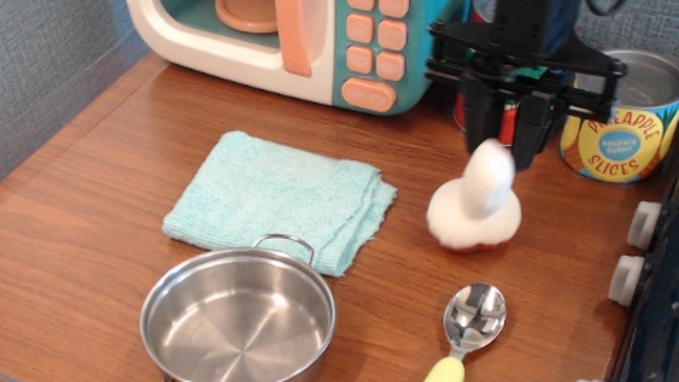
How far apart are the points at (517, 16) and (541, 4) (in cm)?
1.4
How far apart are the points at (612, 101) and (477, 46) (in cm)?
7.2
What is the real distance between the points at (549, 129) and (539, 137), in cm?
0.7
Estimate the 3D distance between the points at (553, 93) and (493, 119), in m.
0.050
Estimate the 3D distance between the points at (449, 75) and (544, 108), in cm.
5.8
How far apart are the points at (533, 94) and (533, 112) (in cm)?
0.9
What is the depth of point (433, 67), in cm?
46.3
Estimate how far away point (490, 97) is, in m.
0.454
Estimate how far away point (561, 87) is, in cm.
42.8
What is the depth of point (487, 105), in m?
0.455
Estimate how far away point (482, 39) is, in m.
0.438
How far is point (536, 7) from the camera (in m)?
0.405
